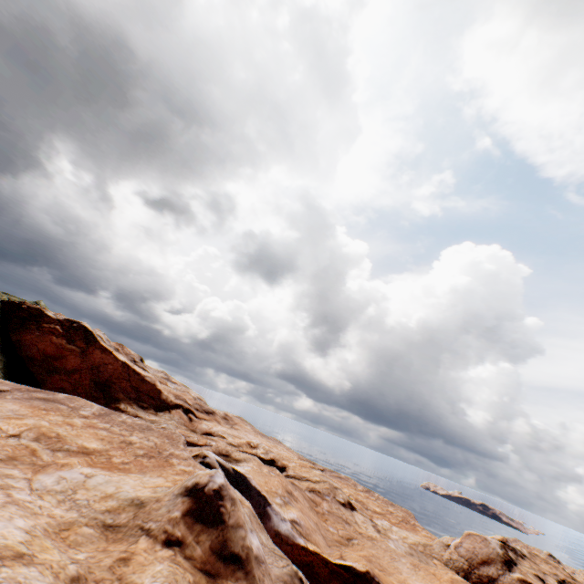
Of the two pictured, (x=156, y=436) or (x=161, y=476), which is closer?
(x=161, y=476)

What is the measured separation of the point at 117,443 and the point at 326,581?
16.7 m

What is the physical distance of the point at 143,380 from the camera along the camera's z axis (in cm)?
4028

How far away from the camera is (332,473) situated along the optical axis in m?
55.6

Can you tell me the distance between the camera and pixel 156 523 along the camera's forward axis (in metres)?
13.2

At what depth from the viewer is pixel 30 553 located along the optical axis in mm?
9031

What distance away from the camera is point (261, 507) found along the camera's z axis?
2136cm

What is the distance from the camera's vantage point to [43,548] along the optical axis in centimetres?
974

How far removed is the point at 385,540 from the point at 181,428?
2657cm

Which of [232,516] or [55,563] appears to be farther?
[232,516]

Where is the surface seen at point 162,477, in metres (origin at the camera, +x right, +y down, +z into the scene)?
(-8.19, 11.78, 18.53)

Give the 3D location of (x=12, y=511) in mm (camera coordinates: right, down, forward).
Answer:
(-10446, 8197, 10906)

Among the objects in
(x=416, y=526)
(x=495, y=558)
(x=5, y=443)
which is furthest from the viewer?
(x=416, y=526)

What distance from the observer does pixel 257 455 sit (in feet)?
117

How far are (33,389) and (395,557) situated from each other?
34058 millimetres

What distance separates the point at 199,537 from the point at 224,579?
1.94 metres

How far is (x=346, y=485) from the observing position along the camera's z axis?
2046 inches

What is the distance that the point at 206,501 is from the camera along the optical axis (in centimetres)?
1451

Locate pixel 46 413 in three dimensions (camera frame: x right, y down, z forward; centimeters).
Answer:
(-1754, 869, 2083)

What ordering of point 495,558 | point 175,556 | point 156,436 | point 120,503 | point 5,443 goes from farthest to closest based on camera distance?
1. point 495,558
2. point 156,436
3. point 5,443
4. point 120,503
5. point 175,556

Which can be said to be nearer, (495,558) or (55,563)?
(55,563)

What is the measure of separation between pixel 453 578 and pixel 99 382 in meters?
41.3

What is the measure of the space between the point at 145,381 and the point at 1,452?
26.0 m
